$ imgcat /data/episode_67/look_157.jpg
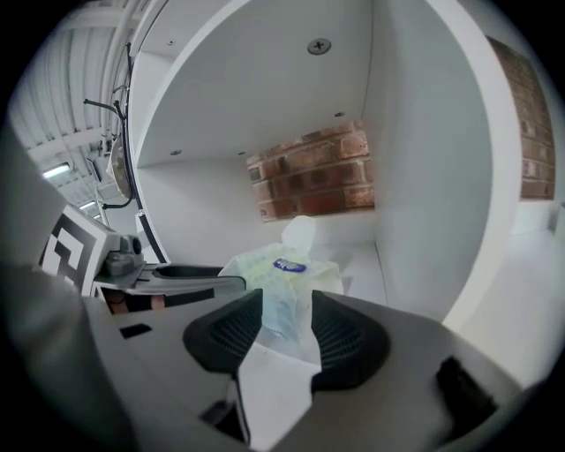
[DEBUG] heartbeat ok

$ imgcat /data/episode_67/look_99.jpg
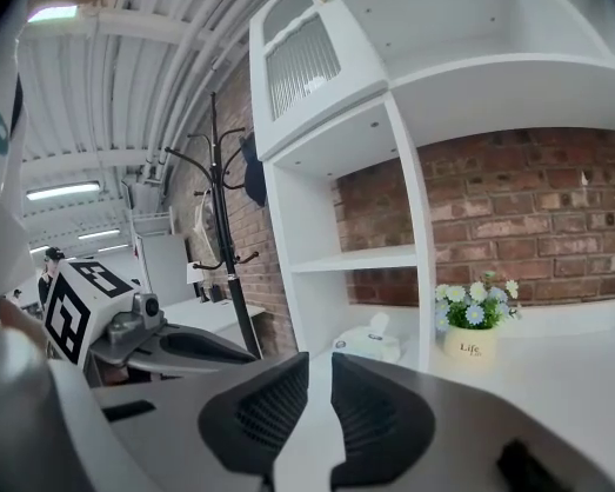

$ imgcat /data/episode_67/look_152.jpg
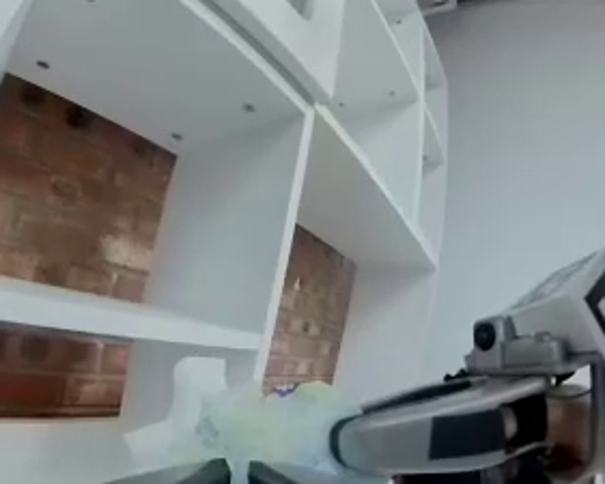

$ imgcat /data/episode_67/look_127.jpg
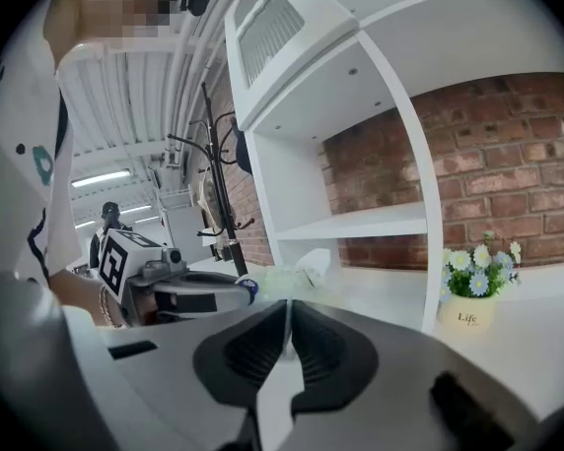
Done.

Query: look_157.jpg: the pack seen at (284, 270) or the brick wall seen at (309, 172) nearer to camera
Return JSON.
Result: {"estimate": "pack"}
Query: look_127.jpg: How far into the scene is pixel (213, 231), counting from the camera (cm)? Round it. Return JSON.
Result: {"estimate_cm": 149}
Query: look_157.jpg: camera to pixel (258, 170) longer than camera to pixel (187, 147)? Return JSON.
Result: {"estimate": true}
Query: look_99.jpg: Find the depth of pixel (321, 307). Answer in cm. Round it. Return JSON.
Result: {"estimate_cm": 45}
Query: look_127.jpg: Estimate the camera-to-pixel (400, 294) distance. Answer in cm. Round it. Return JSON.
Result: {"estimate_cm": 31}
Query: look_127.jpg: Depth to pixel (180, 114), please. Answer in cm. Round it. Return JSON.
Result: {"estimate_cm": 138}
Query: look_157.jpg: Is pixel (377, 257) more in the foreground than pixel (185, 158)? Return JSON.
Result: {"estimate": false}
